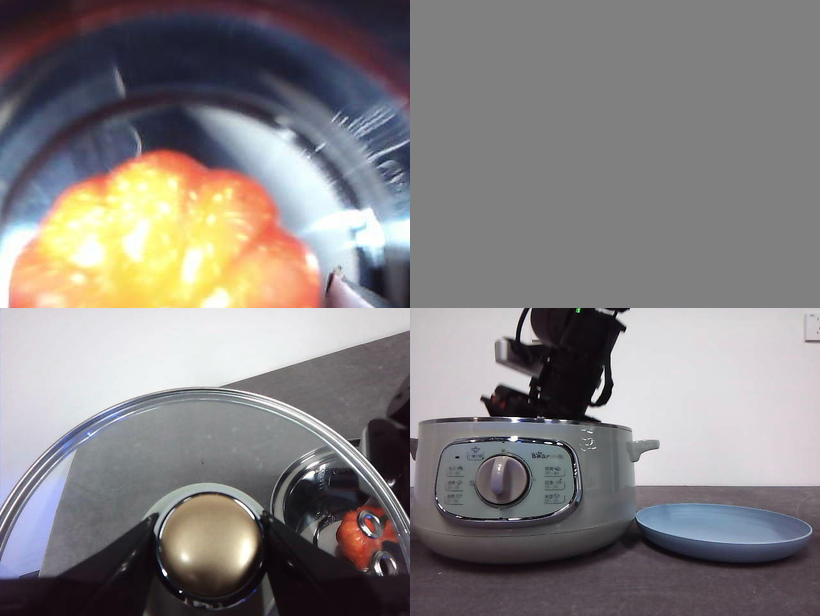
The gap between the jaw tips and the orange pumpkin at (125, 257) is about 1.2 inches.
